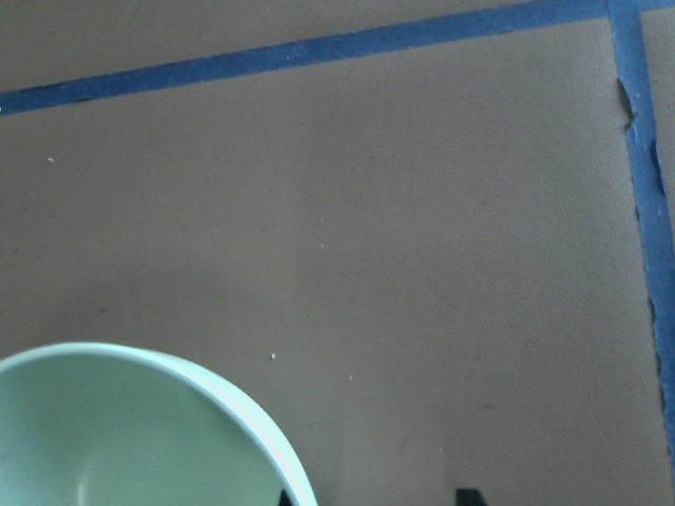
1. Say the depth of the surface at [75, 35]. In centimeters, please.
20.7 cm.
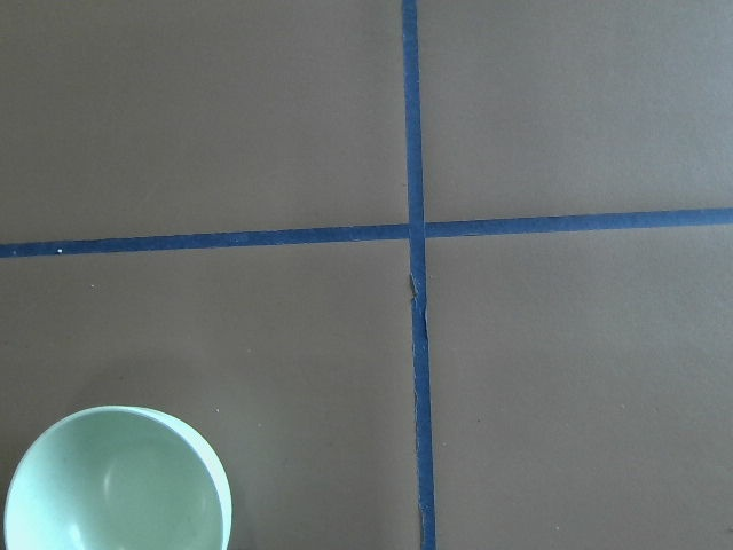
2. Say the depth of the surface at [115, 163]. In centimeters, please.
37.6 cm.
